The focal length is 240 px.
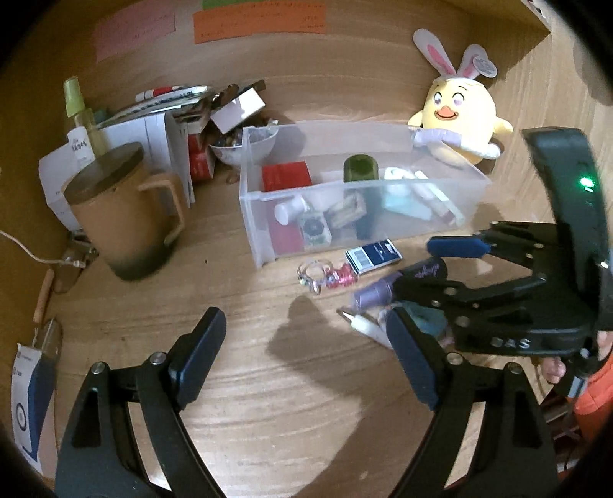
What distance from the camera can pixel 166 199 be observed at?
0.237 m

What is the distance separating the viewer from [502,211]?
27.9cm

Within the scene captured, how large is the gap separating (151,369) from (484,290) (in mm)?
162

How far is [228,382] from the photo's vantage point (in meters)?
0.140

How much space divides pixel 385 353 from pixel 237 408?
0.113 meters

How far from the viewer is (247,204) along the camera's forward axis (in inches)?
6.26

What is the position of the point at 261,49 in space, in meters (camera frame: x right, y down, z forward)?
(-0.070, -0.311, 0.268)

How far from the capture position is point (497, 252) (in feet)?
0.470

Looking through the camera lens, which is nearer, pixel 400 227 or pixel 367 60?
pixel 400 227

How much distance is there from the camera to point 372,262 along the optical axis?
20.7cm

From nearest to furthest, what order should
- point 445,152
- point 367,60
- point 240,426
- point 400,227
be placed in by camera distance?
1. point 240,426
2. point 400,227
3. point 445,152
4. point 367,60

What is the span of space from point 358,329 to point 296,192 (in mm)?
109

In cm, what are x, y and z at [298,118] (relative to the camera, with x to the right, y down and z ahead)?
(-1.4, -22.8, 37.1)

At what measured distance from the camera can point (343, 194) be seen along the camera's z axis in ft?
0.568

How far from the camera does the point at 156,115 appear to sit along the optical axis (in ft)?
0.578

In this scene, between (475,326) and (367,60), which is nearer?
(475,326)

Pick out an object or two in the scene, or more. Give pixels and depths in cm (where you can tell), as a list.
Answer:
- clear bin (364, 215)
- wooden desk (268, 383): 14.2 cm

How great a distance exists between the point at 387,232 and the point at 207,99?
27.5cm
